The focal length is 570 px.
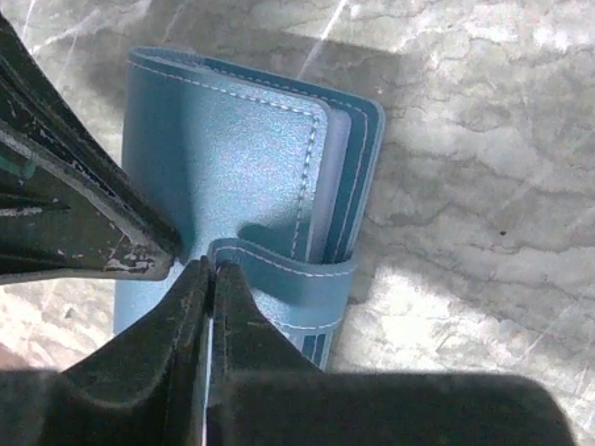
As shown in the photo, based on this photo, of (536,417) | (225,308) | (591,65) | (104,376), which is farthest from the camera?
(591,65)

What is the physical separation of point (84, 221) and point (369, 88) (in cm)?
8.3

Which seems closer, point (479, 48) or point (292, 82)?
point (479, 48)

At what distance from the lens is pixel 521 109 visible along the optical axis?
5.34 inches

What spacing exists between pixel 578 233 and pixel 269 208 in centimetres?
7.2

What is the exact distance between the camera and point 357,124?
5.81 inches

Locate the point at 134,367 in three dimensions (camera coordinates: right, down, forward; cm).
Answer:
(-2.3, 2.0, 7.8)

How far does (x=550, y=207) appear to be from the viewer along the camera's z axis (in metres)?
0.139

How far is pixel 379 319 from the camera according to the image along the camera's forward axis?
16.9 cm

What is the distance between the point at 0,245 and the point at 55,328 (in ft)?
0.385

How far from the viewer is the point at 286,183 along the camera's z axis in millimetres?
142

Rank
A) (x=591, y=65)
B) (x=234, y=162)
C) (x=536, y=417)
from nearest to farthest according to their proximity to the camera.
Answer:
(x=536, y=417) → (x=591, y=65) → (x=234, y=162)

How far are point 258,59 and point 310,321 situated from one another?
75 millimetres

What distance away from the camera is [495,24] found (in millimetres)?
133

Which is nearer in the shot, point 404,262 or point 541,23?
point 541,23

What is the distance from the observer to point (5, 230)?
5.64 inches

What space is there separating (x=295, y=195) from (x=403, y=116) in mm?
35

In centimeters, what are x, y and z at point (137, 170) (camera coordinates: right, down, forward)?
(-4.9, -1.6, 17.0)

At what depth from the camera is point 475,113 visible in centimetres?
14.1

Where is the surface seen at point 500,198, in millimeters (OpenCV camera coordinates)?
(49, -6, 144)

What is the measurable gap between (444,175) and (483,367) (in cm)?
5.3

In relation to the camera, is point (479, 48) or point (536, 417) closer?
point (536, 417)

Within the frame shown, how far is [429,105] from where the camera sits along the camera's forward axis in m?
0.145
